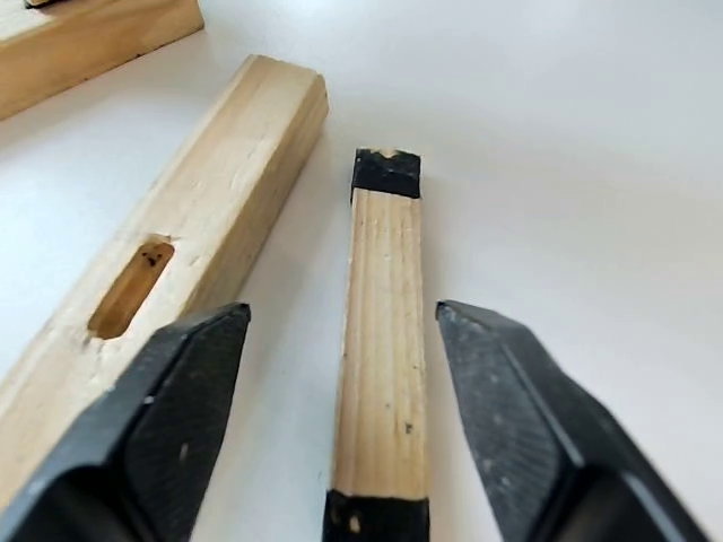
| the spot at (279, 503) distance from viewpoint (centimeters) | 9.6 |
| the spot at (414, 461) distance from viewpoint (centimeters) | 8.8 |
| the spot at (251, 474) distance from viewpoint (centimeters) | 9.8 |
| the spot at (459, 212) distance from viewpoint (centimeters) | 14.6 |
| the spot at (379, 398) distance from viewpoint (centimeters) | 9.5 |
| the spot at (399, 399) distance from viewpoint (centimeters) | 9.5 |
